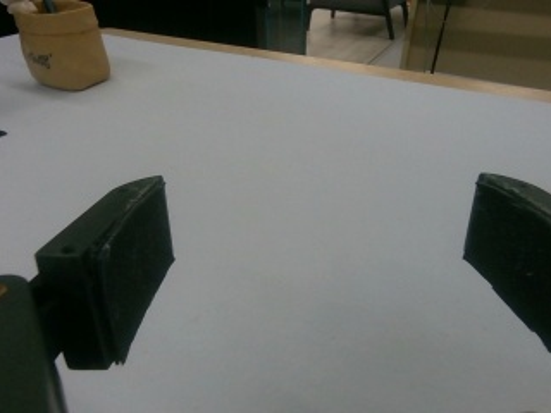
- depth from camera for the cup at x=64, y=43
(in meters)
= 0.384
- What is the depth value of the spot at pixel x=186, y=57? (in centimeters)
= 50.4
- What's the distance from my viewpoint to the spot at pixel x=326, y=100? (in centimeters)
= 37.9
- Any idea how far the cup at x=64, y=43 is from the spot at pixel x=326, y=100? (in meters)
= 0.271
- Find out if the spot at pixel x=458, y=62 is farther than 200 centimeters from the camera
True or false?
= false
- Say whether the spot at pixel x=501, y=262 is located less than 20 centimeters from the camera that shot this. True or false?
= true
